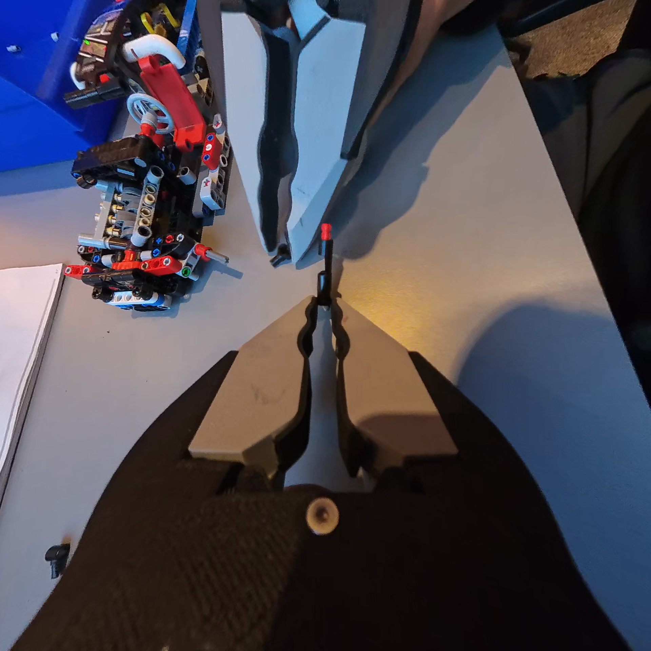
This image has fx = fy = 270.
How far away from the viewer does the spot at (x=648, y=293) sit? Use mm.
158 mm
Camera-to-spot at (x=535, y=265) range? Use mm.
135 mm
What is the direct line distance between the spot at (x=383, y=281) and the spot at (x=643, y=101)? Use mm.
280 mm
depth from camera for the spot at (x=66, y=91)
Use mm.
204 mm
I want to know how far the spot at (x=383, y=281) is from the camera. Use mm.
153 mm
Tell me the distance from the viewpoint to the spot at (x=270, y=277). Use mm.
173 mm
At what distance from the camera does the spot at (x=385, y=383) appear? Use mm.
83 mm
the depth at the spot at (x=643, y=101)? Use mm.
219 mm
